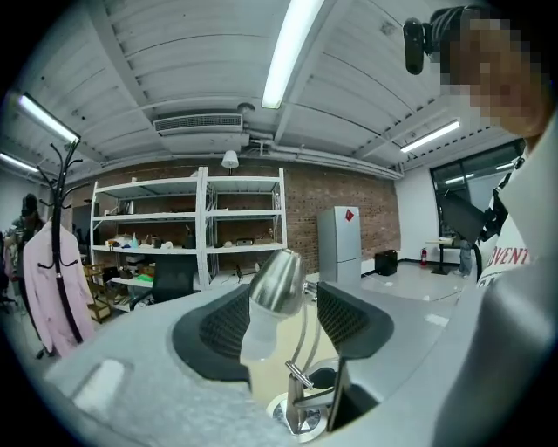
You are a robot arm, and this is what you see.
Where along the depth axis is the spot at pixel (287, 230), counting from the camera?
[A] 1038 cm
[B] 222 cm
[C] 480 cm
[B] 222 cm
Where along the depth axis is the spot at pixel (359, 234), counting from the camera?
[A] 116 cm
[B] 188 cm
[B] 188 cm
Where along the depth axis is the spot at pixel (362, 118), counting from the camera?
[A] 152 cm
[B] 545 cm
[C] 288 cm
[A] 152 cm
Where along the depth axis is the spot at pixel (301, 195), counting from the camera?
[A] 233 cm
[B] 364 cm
[A] 233 cm
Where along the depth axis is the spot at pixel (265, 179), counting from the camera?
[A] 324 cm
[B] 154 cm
[B] 154 cm
